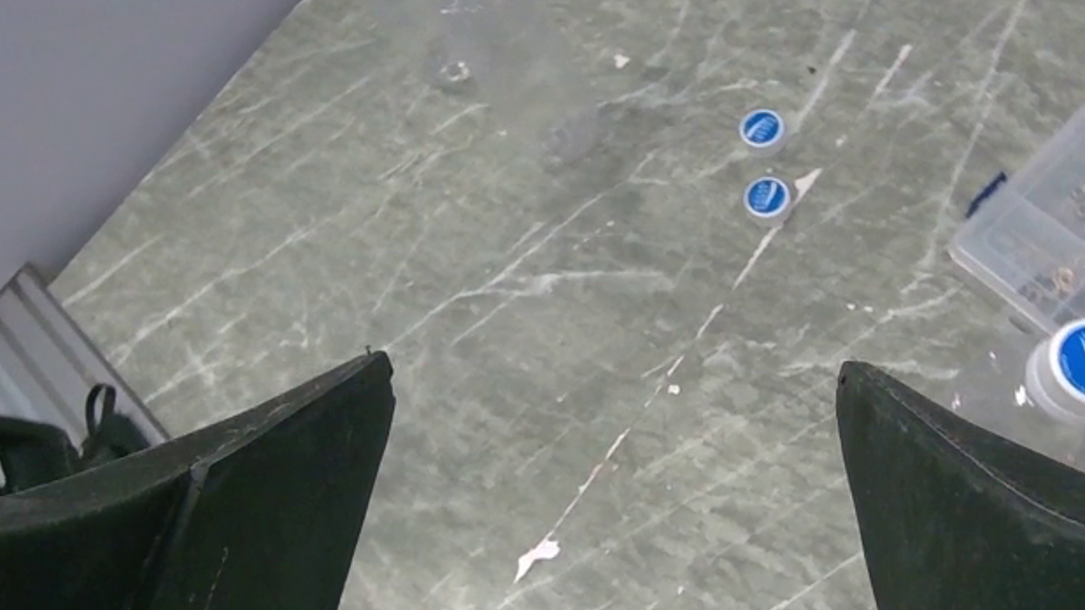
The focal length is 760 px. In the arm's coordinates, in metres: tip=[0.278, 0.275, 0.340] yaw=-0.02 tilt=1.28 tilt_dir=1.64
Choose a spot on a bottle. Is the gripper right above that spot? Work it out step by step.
Bottle: pixel (1050, 391)
Spot straight below the gripper: (786, 521)
Offset right in the picture ≈ 0.108 m
Offset up in the picture ≈ 0.022 m
Picture right, in the arm's axes = (cos(yaw), sin(yaw)) = (cos(-0.02), sin(-0.02)) = (1.000, -0.020)
Picture up, in the arm's axes = (-sin(yaw), cos(yaw)) = (0.020, 1.000)
Move = offset right × picture right + offset up × picture up = 0.108 × (1.000, -0.020) + 0.022 × (0.020, 1.000) = (0.108, 0.020) m
New position = tip + move = (0.278, 0.275) + (0.108, 0.020) = (0.386, 0.295) m
Distance to move = √(0.108² + 0.020²) = 0.110 m
Lined up (within 0.02 m)? 0.110 ≥ 0.02, so no
